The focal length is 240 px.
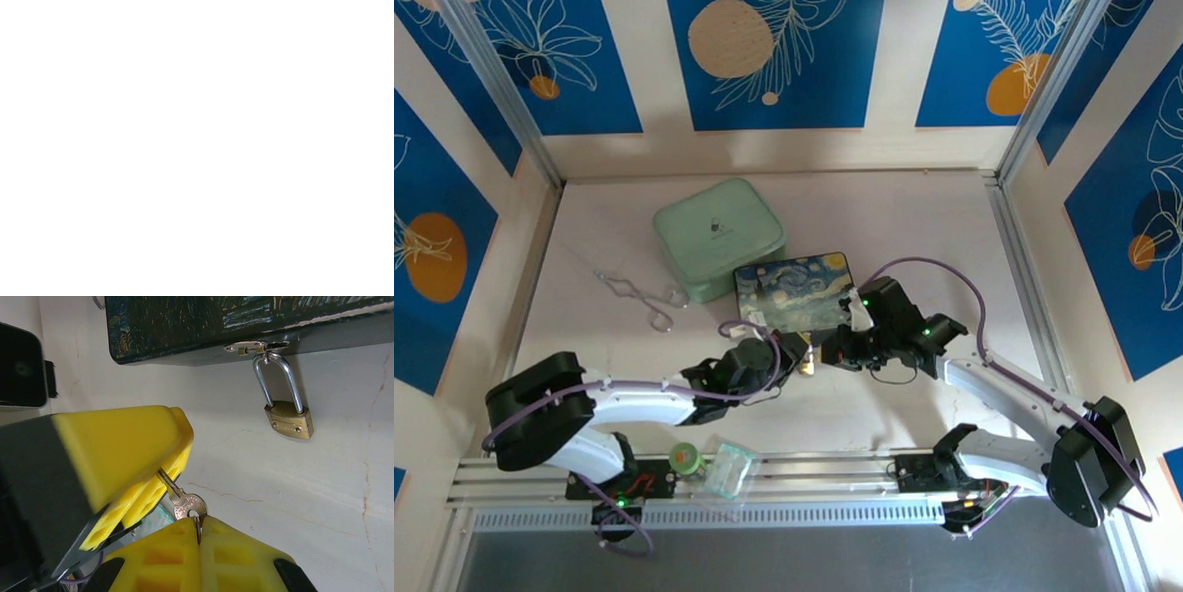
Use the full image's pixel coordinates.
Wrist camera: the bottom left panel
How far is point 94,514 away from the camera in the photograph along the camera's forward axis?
7.5cm

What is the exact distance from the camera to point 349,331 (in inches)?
3.78

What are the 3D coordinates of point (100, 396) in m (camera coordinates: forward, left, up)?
(0.405, 0.159, 0.078)

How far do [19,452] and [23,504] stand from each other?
0.019 metres

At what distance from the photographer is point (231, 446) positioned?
229mm

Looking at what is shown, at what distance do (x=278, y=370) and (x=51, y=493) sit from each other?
0.168 meters

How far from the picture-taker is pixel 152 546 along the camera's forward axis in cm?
7.2

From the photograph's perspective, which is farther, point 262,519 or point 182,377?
point 182,377

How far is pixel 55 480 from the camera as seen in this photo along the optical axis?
3.11 inches

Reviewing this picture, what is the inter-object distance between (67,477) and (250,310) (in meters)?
0.096

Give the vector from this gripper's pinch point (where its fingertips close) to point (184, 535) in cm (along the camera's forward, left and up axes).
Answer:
(-1.7, 0.5, 0.5)

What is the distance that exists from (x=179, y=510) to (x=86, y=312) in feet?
1.354

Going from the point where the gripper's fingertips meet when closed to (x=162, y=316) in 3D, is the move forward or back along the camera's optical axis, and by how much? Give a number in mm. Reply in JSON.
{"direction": "forward", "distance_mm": 47}

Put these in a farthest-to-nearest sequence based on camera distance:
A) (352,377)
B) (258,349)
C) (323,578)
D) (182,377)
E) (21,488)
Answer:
(182,377) → (323,578) → (352,377) → (258,349) → (21,488)

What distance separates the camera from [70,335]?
17.66 inches

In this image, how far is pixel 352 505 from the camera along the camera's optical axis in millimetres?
163

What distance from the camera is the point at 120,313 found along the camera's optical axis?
0.556 feet

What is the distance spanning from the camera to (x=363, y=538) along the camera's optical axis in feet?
0.533

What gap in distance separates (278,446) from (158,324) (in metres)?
0.127

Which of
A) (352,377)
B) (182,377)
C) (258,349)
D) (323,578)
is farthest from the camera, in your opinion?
(182,377)

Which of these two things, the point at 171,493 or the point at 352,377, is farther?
the point at 352,377

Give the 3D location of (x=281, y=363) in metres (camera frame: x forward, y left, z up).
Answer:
(0.129, -0.046, 0.042)

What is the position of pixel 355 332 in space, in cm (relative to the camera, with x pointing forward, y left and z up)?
(10.0, -6.7, 4.6)

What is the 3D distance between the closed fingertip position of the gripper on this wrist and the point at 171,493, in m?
0.018

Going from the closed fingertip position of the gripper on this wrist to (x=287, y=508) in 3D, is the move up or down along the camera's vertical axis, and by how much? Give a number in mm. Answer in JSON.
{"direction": "down", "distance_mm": 20}

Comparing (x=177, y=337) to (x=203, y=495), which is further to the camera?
(x=203, y=495)

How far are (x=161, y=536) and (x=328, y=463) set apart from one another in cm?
14.2
